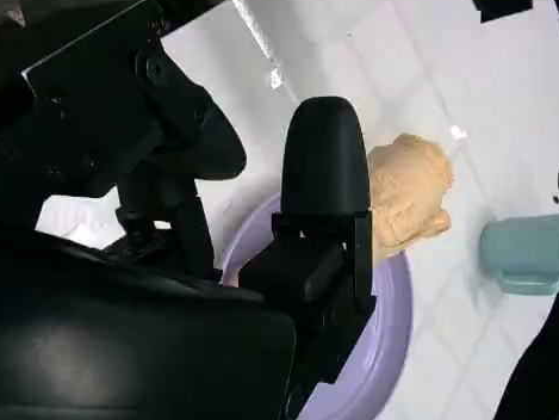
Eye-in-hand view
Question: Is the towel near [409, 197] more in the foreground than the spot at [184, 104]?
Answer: No.

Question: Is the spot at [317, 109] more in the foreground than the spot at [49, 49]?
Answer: No.

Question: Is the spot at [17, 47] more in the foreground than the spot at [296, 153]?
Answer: Yes.

